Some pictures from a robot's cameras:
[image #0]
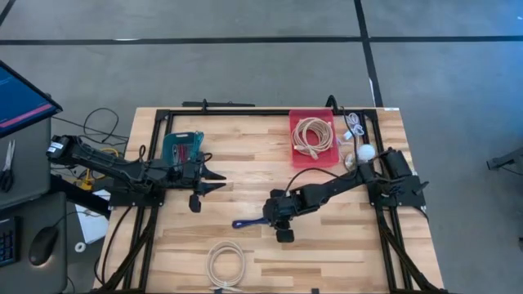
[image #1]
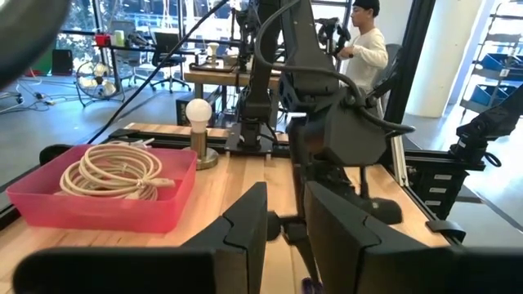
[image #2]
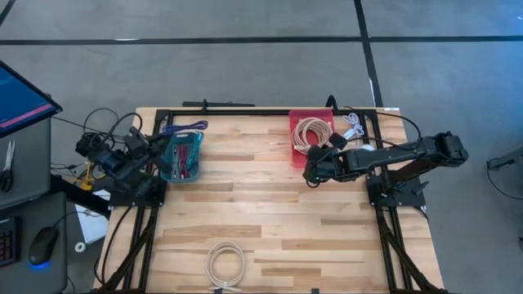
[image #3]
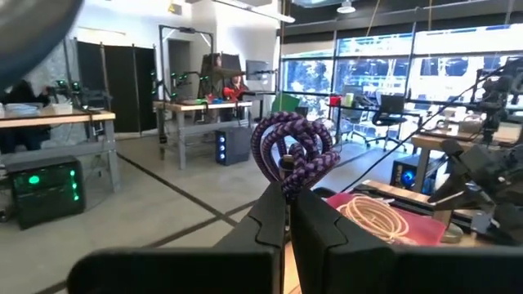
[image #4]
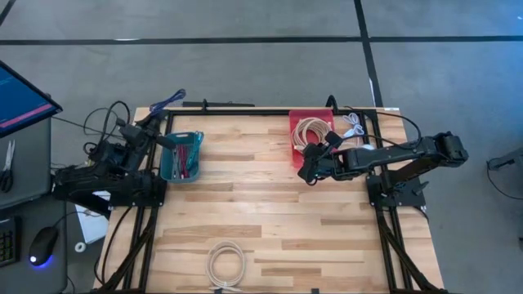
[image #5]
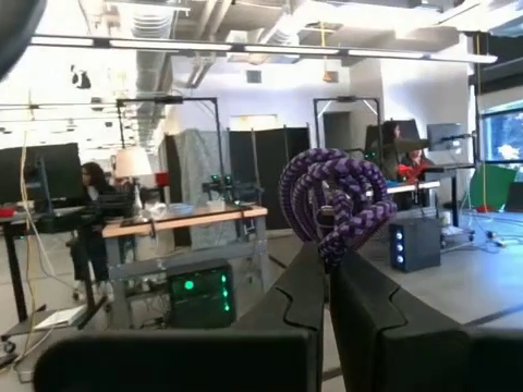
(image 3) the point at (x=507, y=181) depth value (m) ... 0.4
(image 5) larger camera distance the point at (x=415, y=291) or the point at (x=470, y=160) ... point at (x=470, y=160)
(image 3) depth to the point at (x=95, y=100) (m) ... 2.9
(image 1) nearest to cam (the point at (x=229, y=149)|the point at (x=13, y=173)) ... point at (x=229, y=149)
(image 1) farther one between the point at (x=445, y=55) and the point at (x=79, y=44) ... point at (x=79, y=44)
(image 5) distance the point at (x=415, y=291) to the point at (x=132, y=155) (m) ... 2.7
